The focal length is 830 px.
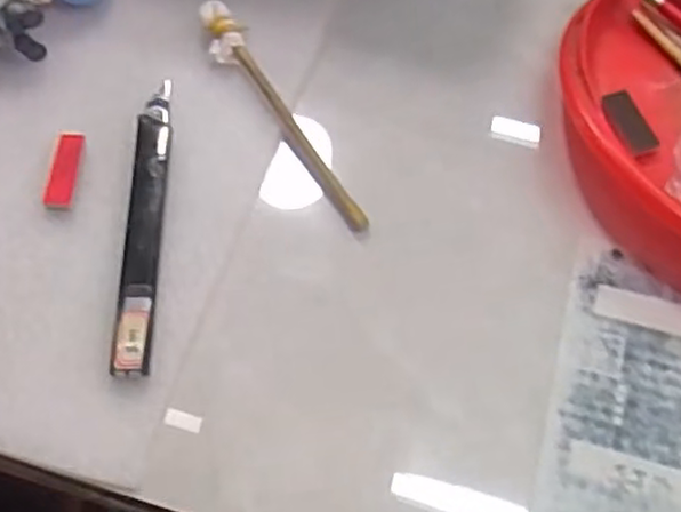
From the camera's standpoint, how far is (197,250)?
1.147ft

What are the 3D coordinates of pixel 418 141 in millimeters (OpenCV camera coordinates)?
(37, -54, 388)

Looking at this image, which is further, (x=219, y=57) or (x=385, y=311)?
(x=219, y=57)

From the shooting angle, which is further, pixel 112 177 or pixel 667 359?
pixel 112 177

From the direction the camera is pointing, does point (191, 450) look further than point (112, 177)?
No

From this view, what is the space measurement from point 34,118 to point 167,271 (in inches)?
4.12

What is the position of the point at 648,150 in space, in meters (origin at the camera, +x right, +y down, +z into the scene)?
(0.142, -0.049, 0.376)

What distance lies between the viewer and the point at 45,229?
357 mm

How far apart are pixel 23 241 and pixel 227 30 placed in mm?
136

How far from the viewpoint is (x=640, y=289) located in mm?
348

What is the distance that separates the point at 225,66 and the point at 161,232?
0.092 metres

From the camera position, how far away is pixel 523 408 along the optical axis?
32.1 cm

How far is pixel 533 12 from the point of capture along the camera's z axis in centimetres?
42.5

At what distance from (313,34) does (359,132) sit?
0.061 metres

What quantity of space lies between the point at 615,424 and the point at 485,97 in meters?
0.166

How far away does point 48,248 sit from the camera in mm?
353

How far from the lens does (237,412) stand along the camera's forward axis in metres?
0.318

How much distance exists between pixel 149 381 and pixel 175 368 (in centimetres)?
1.1

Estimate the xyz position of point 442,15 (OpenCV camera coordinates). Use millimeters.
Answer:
(53, -124, 420)

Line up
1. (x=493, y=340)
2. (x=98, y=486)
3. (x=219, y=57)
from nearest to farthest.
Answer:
(x=98, y=486) < (x=493, y=340) < (x=219, y=57)

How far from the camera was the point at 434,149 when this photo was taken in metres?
0.386

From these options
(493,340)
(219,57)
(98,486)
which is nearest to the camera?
(98,486)

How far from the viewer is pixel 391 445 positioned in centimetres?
31.4
